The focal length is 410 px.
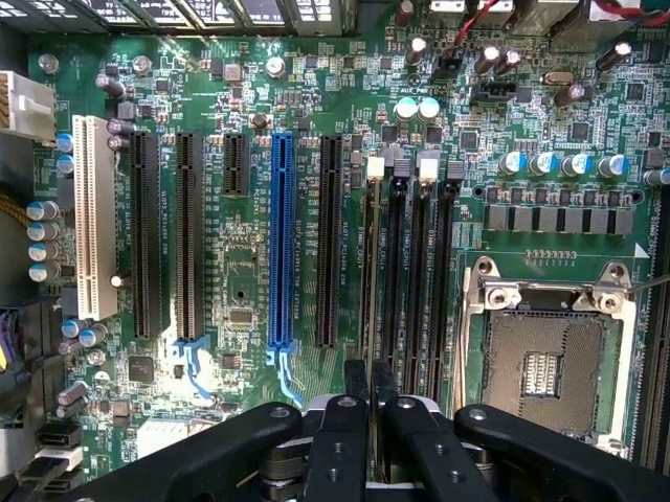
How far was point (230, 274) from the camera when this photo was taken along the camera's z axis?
184 millimetres

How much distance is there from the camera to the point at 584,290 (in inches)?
6.85

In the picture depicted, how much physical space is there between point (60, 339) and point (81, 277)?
0.038m

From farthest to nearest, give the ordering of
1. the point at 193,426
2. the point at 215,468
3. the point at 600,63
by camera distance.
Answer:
the point at 193,426, the point at 600,63, the point at 215,468

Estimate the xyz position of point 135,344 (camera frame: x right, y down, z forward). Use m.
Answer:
(-0.092, 0.041, 0.190)

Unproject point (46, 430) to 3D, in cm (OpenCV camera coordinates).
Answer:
(-13.4, 8.2, 19.0)

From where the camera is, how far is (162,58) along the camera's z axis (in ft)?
0.575

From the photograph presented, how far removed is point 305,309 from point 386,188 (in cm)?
6.4

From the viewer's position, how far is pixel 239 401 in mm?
190

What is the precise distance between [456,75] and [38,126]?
17.6 cm

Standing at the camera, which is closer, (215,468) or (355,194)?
(215,468)

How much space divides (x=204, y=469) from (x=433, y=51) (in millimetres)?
169

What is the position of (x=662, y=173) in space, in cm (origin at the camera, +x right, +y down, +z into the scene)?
(13.3, -3.4, 16.5)

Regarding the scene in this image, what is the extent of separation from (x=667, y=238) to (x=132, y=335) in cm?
23.8

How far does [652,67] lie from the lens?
0.167m

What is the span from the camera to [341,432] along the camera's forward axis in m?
0.093

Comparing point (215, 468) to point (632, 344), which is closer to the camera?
point (215, 468)

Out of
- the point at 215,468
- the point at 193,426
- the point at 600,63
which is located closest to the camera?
the point at 215,468

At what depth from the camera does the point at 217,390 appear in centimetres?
19.0

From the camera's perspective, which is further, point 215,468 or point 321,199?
point 321,199

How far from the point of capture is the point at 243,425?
96mm

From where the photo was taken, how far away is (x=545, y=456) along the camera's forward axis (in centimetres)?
8.5

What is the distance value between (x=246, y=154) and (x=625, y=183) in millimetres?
161
